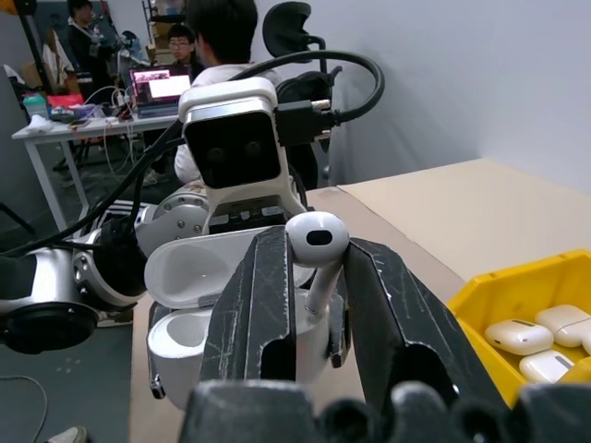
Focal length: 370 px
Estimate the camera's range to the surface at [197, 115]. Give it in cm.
Depth: 15.7 cm.
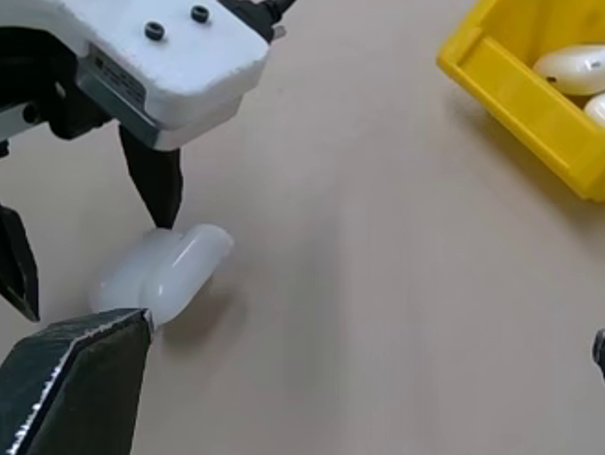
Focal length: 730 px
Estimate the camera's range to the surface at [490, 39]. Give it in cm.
Depth: 35.8 cm.
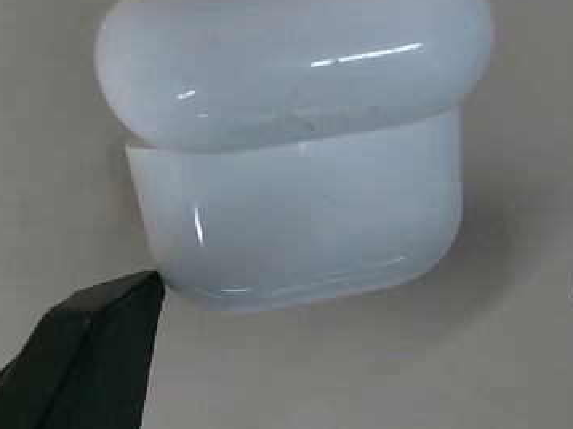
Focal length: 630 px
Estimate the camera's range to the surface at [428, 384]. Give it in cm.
Depth: 11.8 cm.
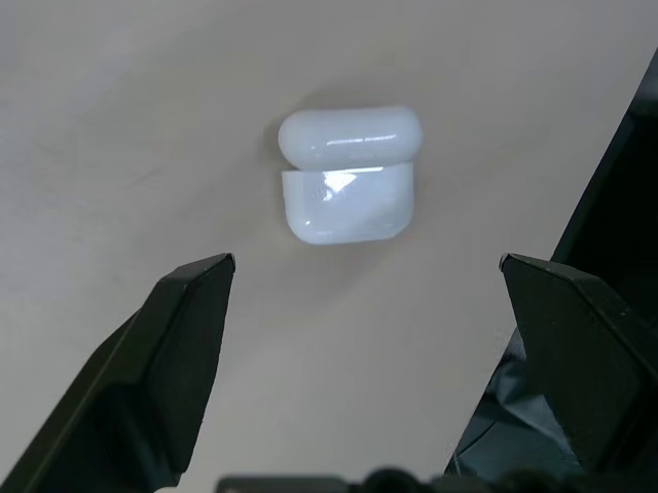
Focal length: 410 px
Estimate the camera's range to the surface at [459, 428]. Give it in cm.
Depth: 19.5 cm.
